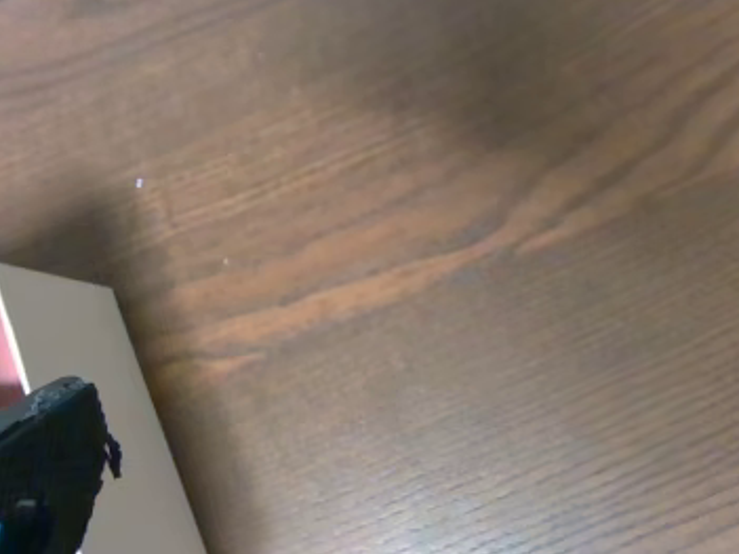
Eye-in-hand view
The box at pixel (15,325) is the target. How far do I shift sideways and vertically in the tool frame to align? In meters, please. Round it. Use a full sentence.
It's 0.17 m to the left and 0.09 m down in the gripper's frame.
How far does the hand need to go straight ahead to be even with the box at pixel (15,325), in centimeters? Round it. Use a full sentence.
The gripper's remaining advance to be level with the box at pixel (15,325) is 16 cm.
